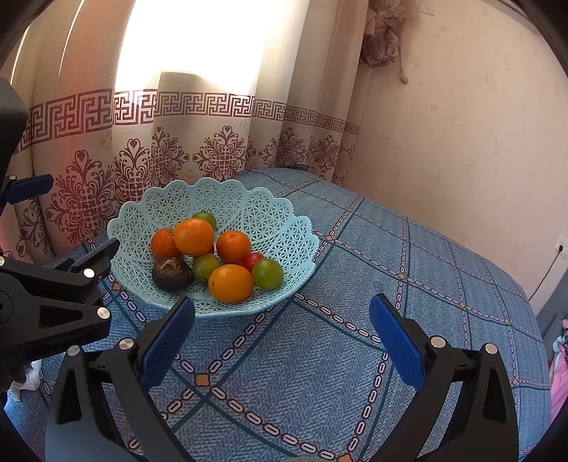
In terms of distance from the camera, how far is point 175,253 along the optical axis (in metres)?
0.209

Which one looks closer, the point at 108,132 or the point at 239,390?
the point at 239,390

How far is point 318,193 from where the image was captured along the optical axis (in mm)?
464

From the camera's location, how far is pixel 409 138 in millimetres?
891

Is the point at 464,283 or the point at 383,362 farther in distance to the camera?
the point at 464,283

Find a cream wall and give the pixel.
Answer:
[462, 124]

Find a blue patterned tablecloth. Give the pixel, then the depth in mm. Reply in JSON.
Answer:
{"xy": [408, 284], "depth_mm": 275}

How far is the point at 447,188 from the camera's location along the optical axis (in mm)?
859

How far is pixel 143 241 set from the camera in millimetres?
212

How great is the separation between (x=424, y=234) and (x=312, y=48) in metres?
0.586

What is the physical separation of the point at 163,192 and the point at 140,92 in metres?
0.146

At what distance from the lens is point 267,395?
133 millimetres

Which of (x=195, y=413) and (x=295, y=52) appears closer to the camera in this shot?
(x=195, y=413)

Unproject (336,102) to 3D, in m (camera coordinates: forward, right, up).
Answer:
(0.674, 0.197, 0.481)

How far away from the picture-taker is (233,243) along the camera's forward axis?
0.225 m

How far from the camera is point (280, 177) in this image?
0.500 meters

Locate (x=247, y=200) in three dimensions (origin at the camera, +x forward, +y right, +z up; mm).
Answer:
(297, -47, 46)

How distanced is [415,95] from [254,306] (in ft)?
3.917

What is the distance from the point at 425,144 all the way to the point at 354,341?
107.9 centimetres
